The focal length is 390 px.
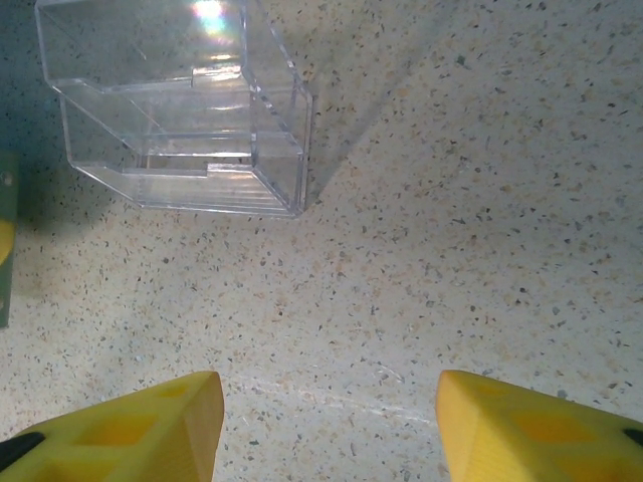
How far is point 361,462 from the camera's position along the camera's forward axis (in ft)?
0.612

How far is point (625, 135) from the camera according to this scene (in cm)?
14.7

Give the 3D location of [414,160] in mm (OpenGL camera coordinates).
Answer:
(40, 38, -174)

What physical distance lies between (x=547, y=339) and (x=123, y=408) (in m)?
0.154

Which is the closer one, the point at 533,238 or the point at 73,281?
the point at 533,238

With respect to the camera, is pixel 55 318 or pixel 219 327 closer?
pixel 219 327

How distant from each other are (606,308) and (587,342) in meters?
0.015

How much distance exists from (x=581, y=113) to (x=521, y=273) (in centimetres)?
6.6

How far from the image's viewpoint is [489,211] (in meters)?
0.164

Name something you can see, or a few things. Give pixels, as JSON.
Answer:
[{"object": "clear plastic box", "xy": [181, 100]}]

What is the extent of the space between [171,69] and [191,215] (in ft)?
0.271

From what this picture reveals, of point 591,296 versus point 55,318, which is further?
point 55,318

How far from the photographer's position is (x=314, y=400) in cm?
19.4

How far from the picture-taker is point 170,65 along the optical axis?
218mm

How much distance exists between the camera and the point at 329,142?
0.615 feet

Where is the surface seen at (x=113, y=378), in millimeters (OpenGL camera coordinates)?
(-129, -82, -240)

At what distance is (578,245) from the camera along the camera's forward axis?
0.503 ft

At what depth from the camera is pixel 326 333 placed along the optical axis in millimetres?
191
